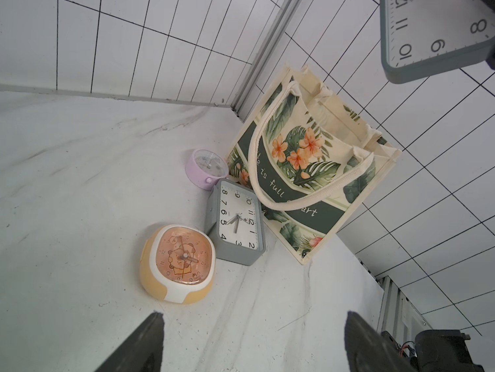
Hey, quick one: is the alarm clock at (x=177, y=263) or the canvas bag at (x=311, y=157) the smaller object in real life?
The alarm clock

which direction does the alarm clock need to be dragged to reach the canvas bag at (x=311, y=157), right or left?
Right

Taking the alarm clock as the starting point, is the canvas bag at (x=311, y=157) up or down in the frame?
Up

